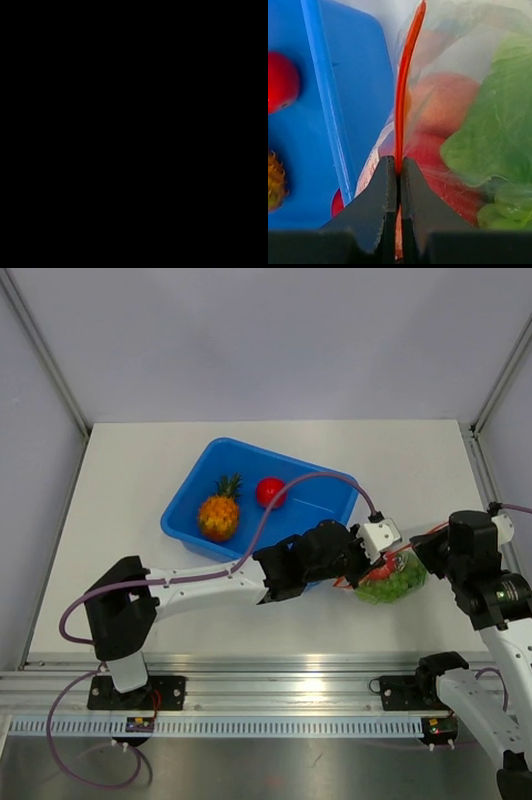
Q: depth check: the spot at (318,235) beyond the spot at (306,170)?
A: No
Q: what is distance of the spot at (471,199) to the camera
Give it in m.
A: 0.193
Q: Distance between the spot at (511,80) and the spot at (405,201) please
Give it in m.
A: 0.145
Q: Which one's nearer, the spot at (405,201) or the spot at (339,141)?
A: spot at (405,201)
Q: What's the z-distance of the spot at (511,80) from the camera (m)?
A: 0.219
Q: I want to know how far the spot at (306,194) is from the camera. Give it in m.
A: 0.556
